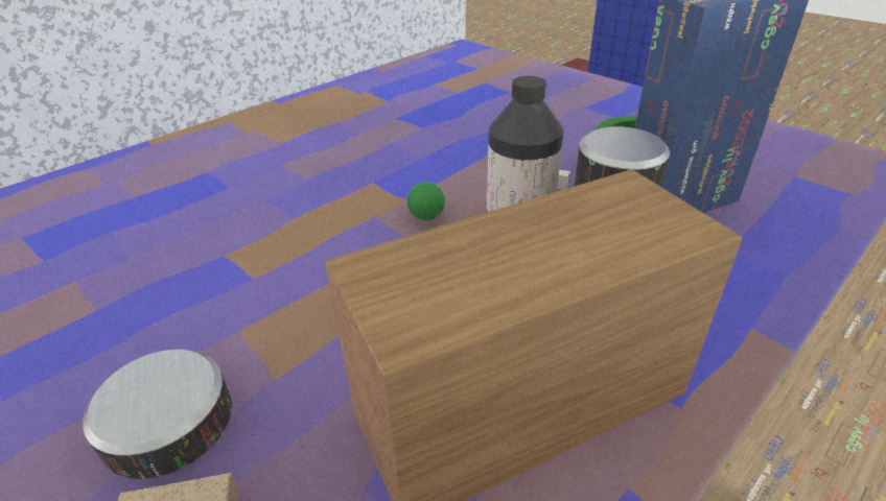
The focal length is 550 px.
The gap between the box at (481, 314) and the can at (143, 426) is 85 mm.
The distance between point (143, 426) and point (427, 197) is 315 mm.
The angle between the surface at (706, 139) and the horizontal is 90 degrees.
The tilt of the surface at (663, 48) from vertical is 0 degrees.
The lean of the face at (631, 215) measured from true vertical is 90 degrees.
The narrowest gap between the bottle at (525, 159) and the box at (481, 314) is 120 mm.
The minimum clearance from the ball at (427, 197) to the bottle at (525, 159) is 43 mm.
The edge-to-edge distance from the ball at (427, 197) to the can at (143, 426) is 245 mm.
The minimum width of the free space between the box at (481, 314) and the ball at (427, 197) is 184 mm.
